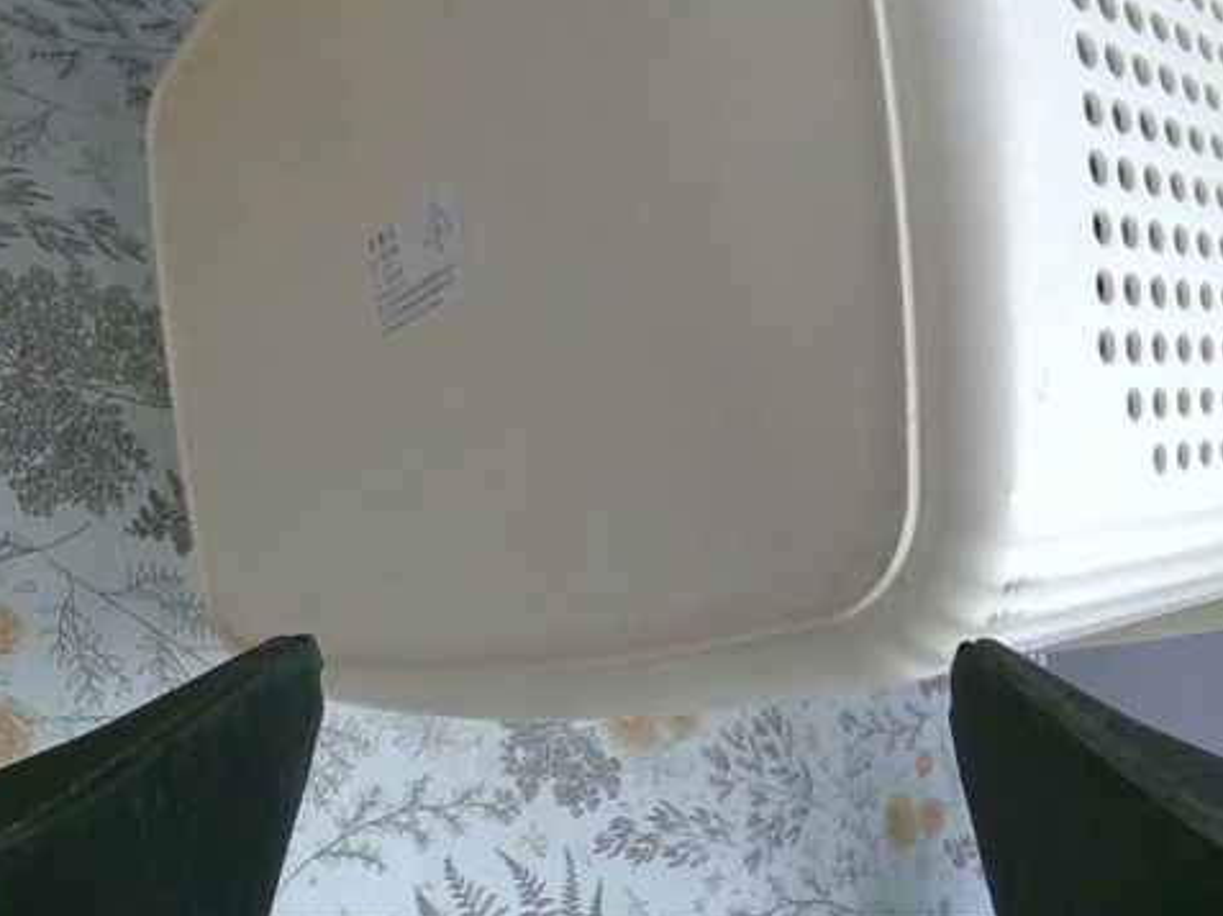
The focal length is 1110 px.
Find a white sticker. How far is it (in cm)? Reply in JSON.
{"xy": [419, 247], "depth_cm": 24.2}
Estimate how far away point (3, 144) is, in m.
0.44
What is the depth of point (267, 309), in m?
0.30
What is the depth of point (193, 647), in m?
0.45
